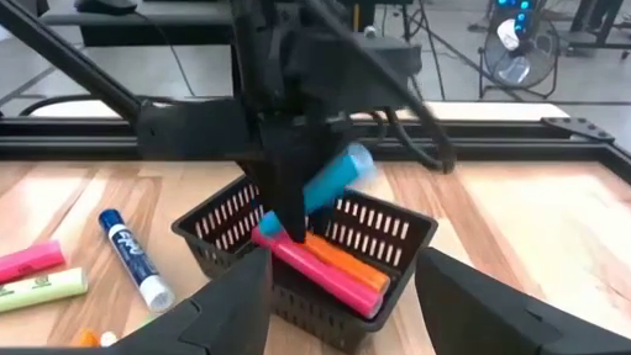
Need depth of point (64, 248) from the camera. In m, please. Around 0.317 meters.
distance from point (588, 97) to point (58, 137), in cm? Around 351.2 centimeters.
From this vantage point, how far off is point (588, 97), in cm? Around 302.8 centimeters.
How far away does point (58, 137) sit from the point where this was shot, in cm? Around 44.8 centimeters.
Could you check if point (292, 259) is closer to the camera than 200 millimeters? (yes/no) No.
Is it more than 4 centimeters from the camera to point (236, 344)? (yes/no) Yes.
